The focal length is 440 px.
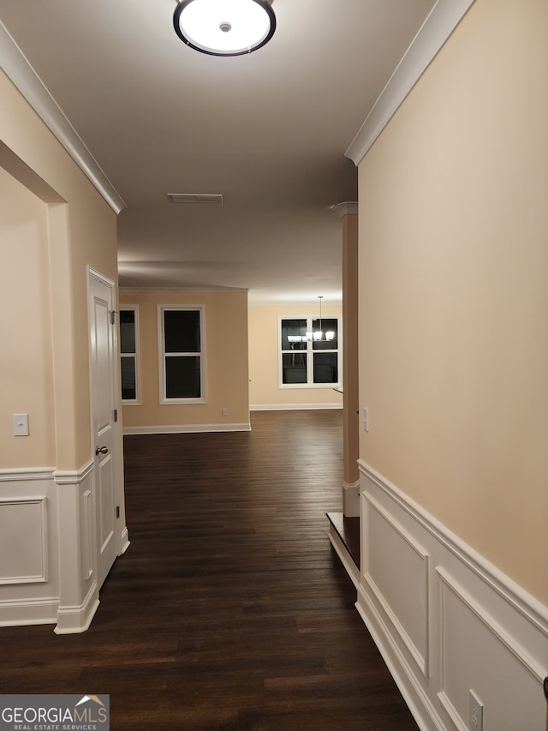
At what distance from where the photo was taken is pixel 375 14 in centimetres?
146

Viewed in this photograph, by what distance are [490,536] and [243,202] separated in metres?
2.80

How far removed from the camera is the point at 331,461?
241 inches

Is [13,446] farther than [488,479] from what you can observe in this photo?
Yes

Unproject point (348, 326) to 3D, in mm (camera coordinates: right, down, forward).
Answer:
(583, -303, 3484)

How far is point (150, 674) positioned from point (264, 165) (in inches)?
109

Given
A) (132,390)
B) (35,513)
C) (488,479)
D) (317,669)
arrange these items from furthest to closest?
(132,390)
(35,513)
(317,669)
(488,479)

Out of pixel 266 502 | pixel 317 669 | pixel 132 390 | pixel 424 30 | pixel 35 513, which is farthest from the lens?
pixel 132 390

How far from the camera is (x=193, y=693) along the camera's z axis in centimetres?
196

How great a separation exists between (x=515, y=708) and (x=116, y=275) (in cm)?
332

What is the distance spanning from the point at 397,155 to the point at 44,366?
82.4 inches

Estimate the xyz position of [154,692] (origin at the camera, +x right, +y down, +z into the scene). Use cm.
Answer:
(-53, 145, 197)

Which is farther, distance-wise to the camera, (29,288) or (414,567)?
(29,288)

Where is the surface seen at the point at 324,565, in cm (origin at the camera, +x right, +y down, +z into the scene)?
(35, 141, 313)

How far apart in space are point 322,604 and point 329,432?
5.56 m

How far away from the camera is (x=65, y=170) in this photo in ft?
7.50

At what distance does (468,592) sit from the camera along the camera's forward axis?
1419 millimetres

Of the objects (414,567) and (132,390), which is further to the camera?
(132,390)

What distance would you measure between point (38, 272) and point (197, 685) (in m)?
2.20

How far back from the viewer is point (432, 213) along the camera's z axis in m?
1.62

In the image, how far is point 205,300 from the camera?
8.15 m

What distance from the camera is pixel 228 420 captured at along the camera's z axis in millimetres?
8281

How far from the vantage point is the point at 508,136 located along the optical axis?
45.9 inches
